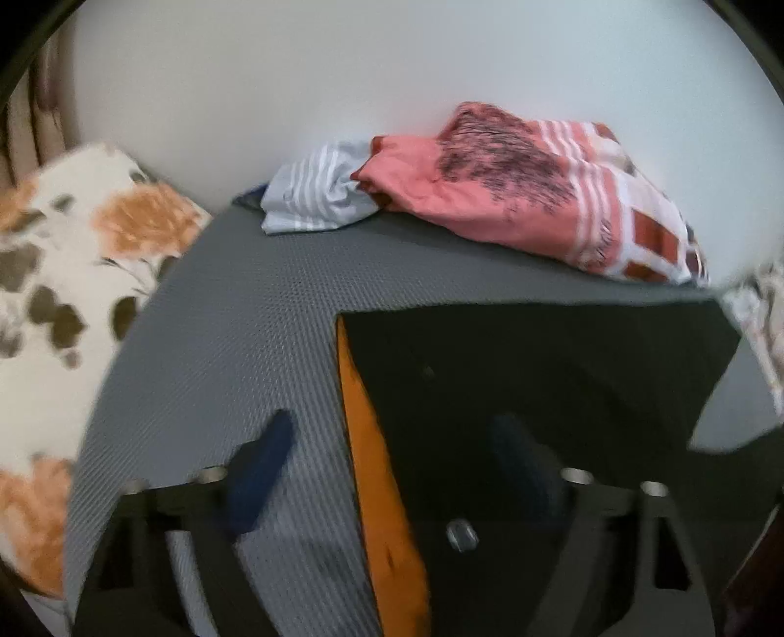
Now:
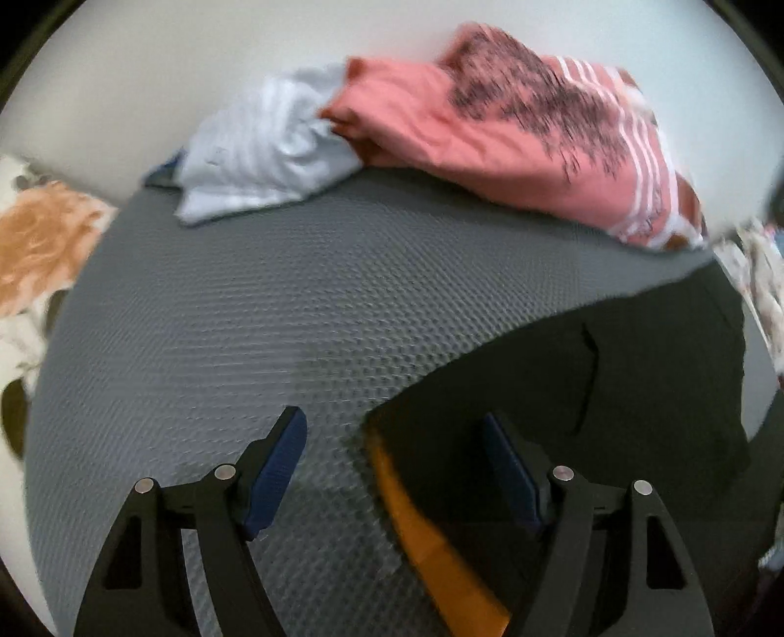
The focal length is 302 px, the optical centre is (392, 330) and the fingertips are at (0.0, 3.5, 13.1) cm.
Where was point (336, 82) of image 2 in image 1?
[365, 153]
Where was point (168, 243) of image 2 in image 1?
[253, 243]
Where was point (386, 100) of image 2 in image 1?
[390, 170]
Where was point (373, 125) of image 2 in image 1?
[381, 186]
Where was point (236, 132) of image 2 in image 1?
[301, 181]
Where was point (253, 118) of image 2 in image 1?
[312, 173]
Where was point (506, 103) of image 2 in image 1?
[472, 167]
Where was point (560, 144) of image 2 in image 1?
[509, 194]
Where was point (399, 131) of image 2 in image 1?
[395, 190]
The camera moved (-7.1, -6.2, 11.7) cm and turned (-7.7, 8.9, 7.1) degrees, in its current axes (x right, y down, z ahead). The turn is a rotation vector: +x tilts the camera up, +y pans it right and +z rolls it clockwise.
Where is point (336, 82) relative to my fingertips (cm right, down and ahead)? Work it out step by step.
In image 1: (365, 153)
Lens distortion: large, but it mostly cancels out here
Without the rotation = (365, 153) rotated by (7.7, -8.9, -7.1) degrees = (284, 95)
Parallax in x = 284 − 336 = -52 px
Pixels from centre = 284 − 392 = -108 px
Depth = (focal length × move right − pixels from centre × move ahead) ÷ parallax = (302 × (-7.1) − (-108) × 11.7) ÷ (-52) = (-2144.2 − (-1263.6)) ÷ (-52) = -880.6 ÷ (-52) = 16.9 cm
Right of the camera ≈ -4.3 cm
Down from the camera ≈ -18.9 cm
Offset = (right, down, depth) − fingertips = (-4.3, -18.9, 16.9) − (0.0, 3.5, 13.1) = (-4.3, -22.4, 3.8) cm
Is that point where the fingertips would close? no
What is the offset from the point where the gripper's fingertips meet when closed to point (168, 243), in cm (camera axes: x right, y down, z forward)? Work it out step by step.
In image 1: (253, 243)
Lens distortion: too large to triangulate
Depth ≈ 17.1 cm
Right of the camera ≈ -16.6 cm
Down from the camera ≈ -6.5 cm
Offset = (right, down, depth) − fingertips = (-16.6, -6.5, 17.1) − (0.0, 3.5, 13.1) = (-16.6, -10.0, 4.0) cm
Is that point where the fingertips would close? no
